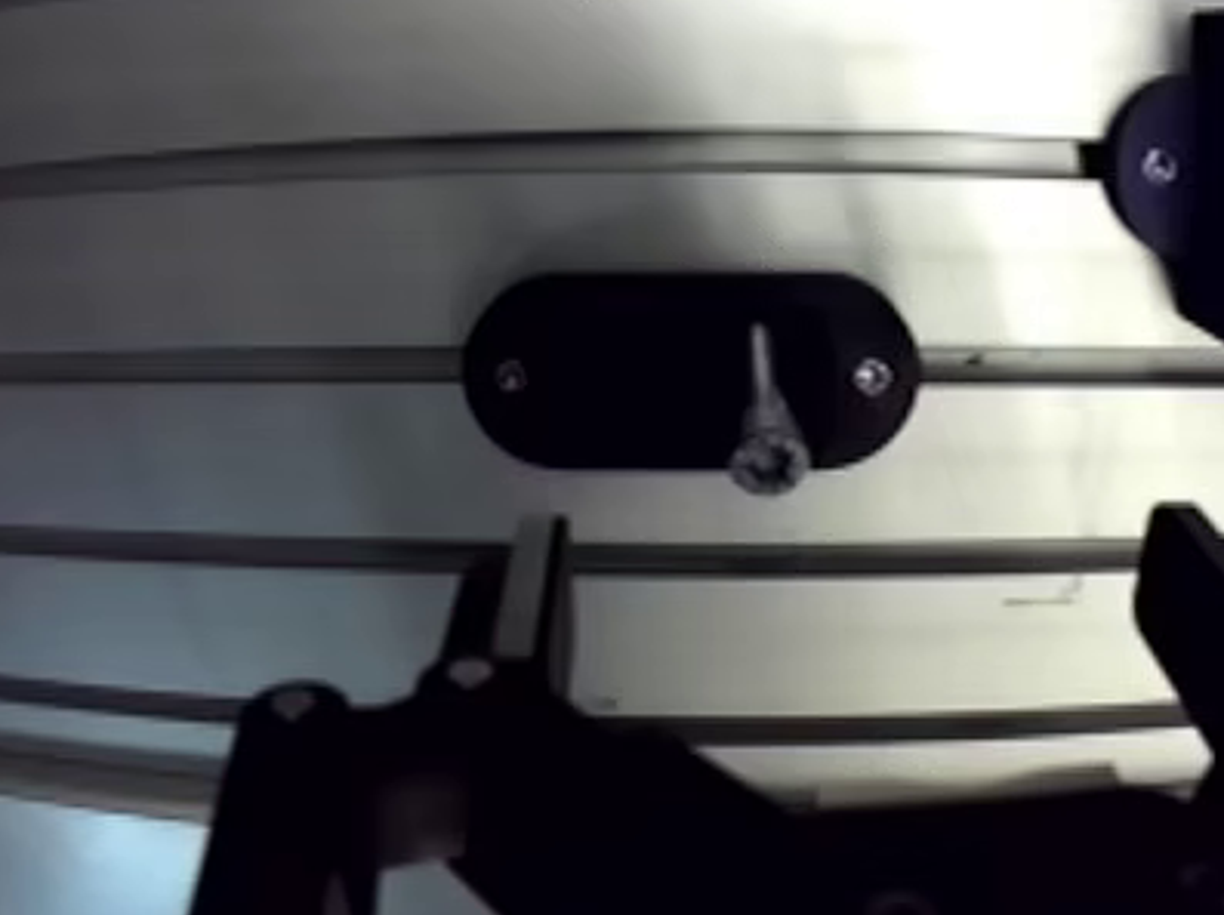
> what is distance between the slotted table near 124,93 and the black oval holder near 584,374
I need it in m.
0.134 m.
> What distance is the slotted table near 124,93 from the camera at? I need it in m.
0.262 m.
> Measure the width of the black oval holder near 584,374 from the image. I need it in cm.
4.4 cm.
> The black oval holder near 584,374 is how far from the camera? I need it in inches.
10.1 in.
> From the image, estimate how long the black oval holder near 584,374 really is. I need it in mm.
104 mm.
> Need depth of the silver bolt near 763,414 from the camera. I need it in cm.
23.3 cm.
